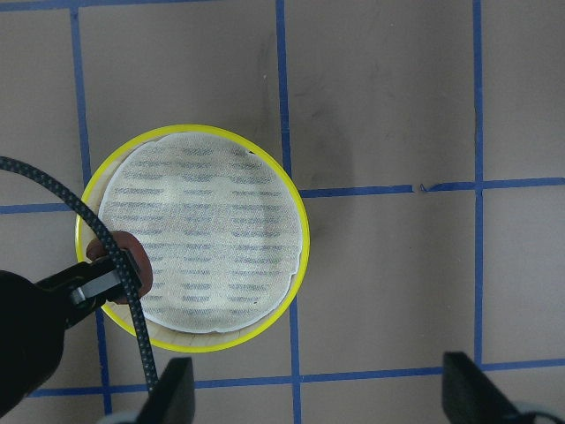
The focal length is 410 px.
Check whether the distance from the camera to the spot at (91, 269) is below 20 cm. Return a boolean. False
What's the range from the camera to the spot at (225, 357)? 52.3 cm
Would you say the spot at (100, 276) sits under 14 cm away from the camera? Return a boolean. False
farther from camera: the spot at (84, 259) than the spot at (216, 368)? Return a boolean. False
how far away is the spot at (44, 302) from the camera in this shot 23.2 cm
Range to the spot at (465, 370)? 12.9 cm
